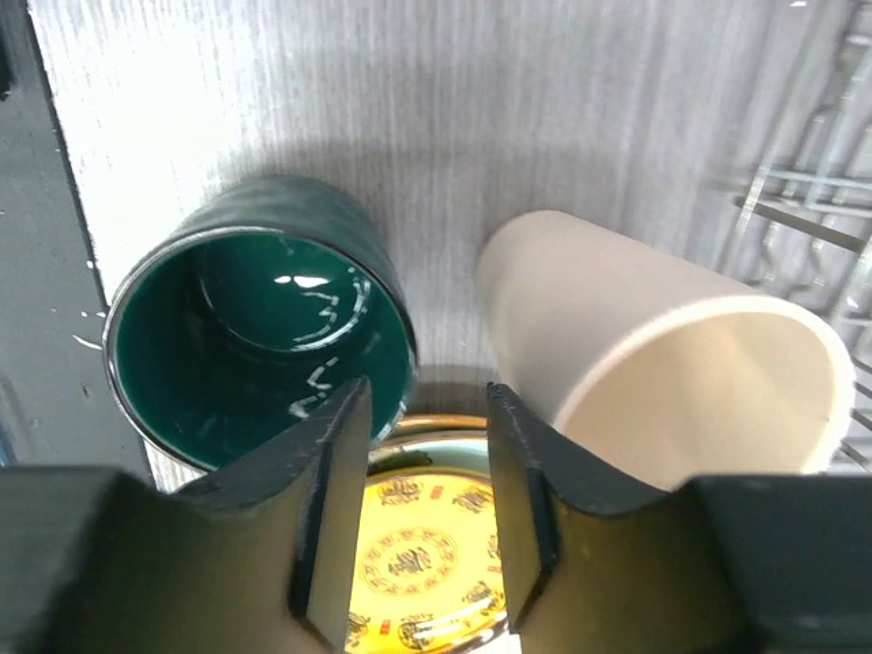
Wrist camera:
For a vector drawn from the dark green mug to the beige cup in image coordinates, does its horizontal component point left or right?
Right

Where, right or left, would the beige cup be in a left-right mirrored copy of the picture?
Left

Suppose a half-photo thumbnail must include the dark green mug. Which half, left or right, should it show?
Left

